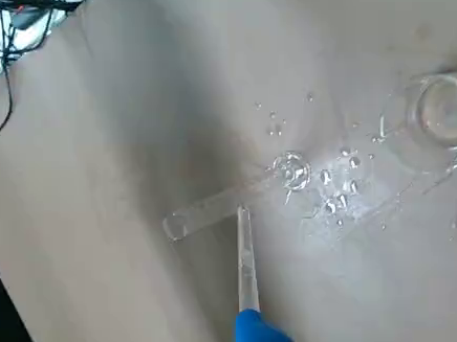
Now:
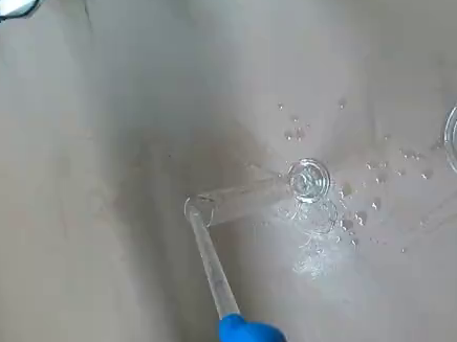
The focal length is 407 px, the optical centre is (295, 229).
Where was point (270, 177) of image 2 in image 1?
[260, 171]
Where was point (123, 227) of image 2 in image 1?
[147, 225]
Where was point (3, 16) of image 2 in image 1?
[22, 50]
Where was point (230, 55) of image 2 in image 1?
[208, 63]
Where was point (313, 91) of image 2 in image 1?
[284, 88]
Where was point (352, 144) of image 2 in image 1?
[325, 134]
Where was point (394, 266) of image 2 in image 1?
[378, 241]
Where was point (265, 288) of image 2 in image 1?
[271, 269]
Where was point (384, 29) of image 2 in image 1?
[337, 22]
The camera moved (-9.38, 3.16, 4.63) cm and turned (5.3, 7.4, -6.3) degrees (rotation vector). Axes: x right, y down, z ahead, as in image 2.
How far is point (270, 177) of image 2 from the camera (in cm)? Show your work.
Same point in image 1: (260, 171)
Lens distortion: small
With the camera's turn undone = (260, 171) rotated by (-5.3, -7.4, 6.3) degrees = (211, 202)
Shift in x = 211 - 270 = -59 px
Pixels from centre = 211 - 295 = -84 px
Depth = (focal length × move right - pixels from centre × move ahead) / shift = (407 × (-9.38) - (-84) × 4.63) / (-59) = (-3817.66 - (-388.92)) / (-59) = -3428.74 / (-59) = 58.1 cm
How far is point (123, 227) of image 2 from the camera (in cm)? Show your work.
Same point in image 1: (147, 225)
Lens distortion: small
With the camera's turn undone = (147, 225) rotated by (-5.3, -7.4, 6.3) degrees = (83, 243)
Shift in x = 83 - 123 = -40 px
Pixels from centre = 83 - 295 = -212 px
Depth = (focal length × move right - pixels from centre × move ahead) / shift = (407 × (-9.38) - (-212) × 4.63) / (-40) = (-3817.66 - (-981.56)) / (-40) = -2836.1 / (-40) = 70.9 cm
